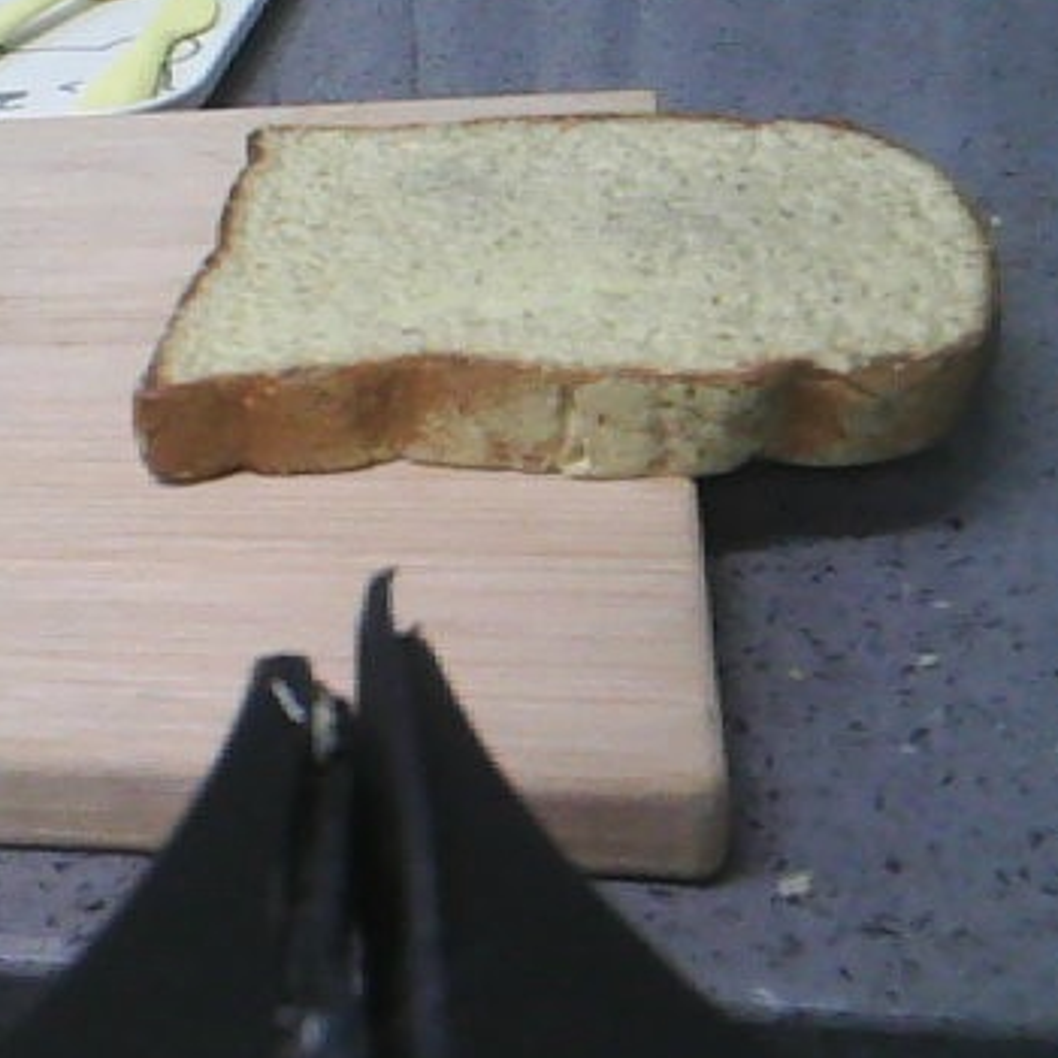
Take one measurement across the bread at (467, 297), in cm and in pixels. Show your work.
Real size ≈ 13.7 cm
Edges: (181, 300), (995, 294)
Size in pixels = √((995 - 181)² + (300 - 294)²) = 814 px
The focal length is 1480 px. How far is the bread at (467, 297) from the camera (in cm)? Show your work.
Depth = focal length × real size / size in pixels = 1480 × 13.7 / 814 = 24.9 cm
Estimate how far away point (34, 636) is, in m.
0.218
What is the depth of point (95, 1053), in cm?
6.5
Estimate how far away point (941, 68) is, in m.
0.424
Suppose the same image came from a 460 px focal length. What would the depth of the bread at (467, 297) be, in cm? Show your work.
Depth = focal length × real size / size in pixels = 460 × 13.7 / 814 = 7.7 cm
